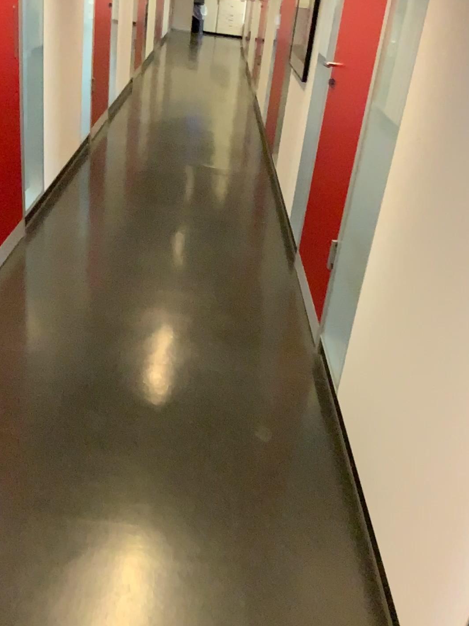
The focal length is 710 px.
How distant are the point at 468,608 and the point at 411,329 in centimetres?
72

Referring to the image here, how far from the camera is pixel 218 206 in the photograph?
187 inches

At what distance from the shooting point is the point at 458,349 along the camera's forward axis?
4.89 ft

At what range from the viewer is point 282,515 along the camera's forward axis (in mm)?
2098

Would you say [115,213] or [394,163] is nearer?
[394,163]

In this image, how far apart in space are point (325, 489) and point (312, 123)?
2.50 m

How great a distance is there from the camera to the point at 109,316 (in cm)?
311

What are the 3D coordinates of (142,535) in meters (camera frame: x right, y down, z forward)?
(-0.26, 0.62, 1.95)

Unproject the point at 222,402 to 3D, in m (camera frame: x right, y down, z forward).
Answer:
(-0.05, 0.33, 2.61)

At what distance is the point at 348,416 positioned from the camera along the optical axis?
2360mm

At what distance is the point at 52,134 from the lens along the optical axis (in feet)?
14.6

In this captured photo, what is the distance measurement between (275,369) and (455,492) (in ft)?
4.81

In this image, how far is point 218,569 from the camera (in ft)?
6.16

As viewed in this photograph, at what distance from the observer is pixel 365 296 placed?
2.30 meters

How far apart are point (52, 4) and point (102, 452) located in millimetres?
2998

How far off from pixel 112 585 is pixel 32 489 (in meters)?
0.44

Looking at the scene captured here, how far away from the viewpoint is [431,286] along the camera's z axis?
5.59 ft

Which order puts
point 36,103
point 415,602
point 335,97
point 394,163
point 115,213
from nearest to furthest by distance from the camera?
point 415,602 < point 394,163 < point 335,97 < point 36,103 < point 115,213

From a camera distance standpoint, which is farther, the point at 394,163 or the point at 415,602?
the point at 394,163

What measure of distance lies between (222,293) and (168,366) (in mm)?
791

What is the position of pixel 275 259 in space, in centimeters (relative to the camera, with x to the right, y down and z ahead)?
(23, -30, 399)

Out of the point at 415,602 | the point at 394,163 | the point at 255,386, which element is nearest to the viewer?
the point at 415,602

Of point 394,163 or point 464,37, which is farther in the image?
point 394,163
